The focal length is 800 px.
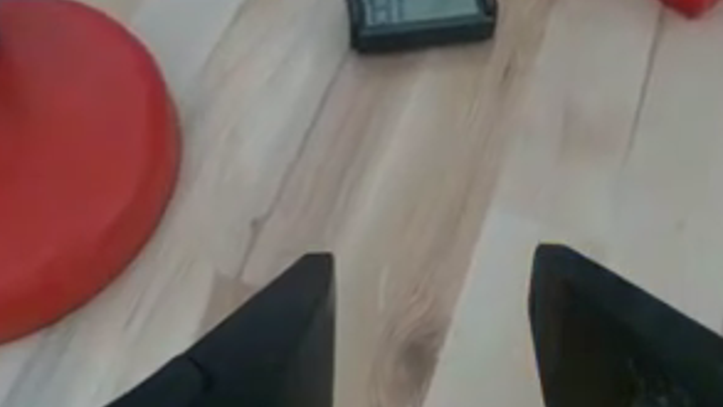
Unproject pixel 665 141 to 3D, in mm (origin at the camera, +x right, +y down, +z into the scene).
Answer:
(118, -24, 308)

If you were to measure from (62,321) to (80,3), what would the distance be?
0.13 m

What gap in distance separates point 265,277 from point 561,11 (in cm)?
17.2

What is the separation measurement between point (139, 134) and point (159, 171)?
0.01m

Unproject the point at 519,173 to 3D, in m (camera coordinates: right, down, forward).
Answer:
(0.060, -0.012, 0.304)

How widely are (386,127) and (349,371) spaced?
98mm

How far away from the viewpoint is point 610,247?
0.29m

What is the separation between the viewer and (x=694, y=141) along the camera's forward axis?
30.7cm

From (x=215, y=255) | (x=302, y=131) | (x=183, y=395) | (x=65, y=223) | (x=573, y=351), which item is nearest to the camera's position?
(x=183, y=395)

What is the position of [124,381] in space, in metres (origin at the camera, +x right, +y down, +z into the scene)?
(-0.079, 0.059, 0.272)

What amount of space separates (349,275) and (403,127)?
6.6cm

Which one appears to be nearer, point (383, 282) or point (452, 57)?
point (383, 282)

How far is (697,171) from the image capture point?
0.30 m

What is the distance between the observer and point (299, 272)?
0.10 meters

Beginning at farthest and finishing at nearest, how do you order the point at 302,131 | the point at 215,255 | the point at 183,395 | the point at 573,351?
the point at 302,131, the point at 215,255, the point at 573,351, the point at 183,395

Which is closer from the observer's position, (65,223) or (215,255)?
(65,223)

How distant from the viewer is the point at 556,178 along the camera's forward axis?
30.2 cm

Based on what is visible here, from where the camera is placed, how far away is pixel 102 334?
0.919ft

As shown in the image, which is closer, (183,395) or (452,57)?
(183,395)

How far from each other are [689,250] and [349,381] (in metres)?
0.13

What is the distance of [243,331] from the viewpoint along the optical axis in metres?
0.08

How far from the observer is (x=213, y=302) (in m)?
0.28

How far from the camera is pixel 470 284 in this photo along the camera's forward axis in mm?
283
